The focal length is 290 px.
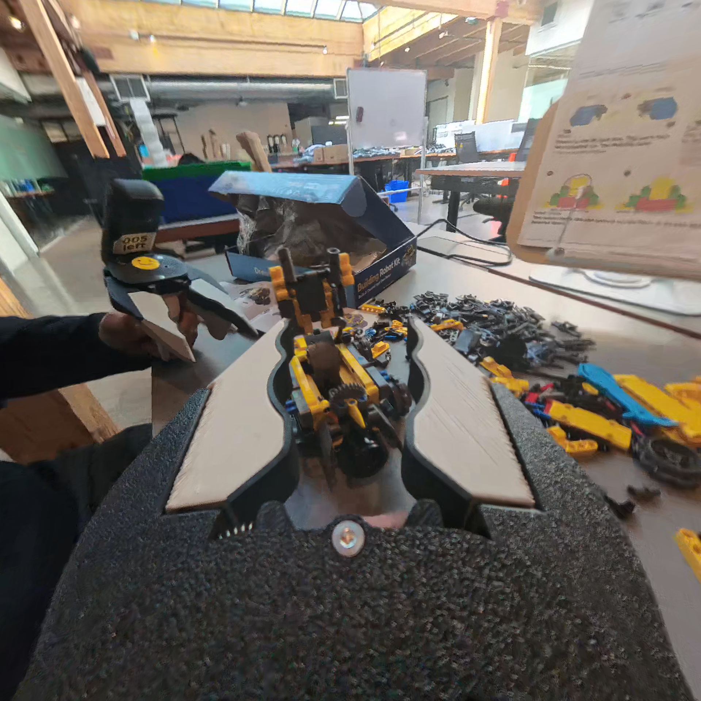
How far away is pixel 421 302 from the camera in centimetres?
45.3

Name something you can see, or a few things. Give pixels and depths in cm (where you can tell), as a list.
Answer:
- yellow model [333, 383]
- box [379, 242]: 52.6 cm

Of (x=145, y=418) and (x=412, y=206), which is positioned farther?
(x=412, y=206)

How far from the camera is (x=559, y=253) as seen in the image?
1.351ft

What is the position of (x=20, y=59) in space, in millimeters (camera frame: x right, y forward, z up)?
(-5527, 4933, 4878)

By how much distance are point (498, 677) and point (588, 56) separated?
2.161 ft

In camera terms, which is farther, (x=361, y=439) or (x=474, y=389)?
(x=361, y=439)

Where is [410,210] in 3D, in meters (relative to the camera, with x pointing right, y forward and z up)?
(0.945, 4.627, 2.208)

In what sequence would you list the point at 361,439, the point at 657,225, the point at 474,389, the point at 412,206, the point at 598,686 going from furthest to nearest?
1. the point at 412,206
2. the point at 657,225
3. the point at 361,439
4. the point at 474,389
5. the point at 598,686

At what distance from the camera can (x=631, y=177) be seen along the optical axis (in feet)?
1.25

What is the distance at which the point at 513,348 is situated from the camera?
31.9 centimetres

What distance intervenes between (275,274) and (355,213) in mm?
254

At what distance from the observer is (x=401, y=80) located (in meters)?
2.79

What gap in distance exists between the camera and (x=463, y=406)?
0.09 metres

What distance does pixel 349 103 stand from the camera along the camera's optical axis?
2655 millimetres

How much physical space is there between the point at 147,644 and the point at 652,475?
0.31m

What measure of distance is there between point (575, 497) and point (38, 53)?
8.87 m

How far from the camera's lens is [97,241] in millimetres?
4432
